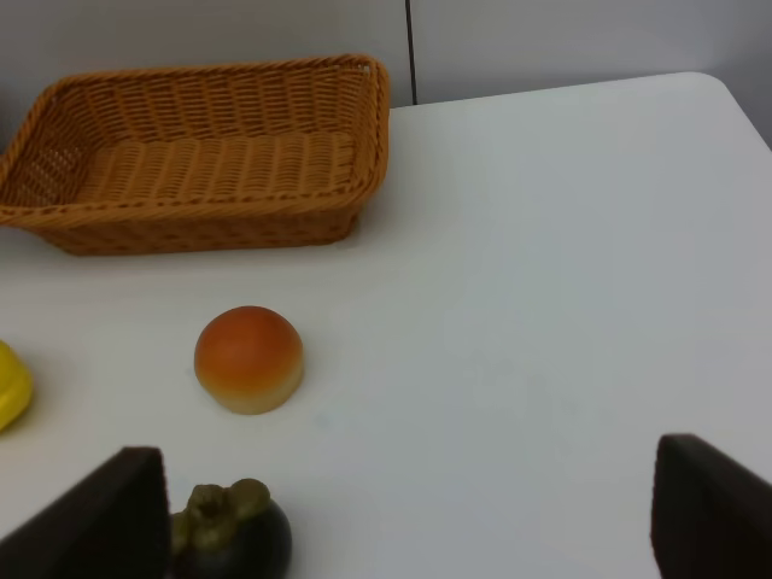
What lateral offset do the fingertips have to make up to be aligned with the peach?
3.3 inches to the left.

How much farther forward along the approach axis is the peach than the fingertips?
11.1 inches.

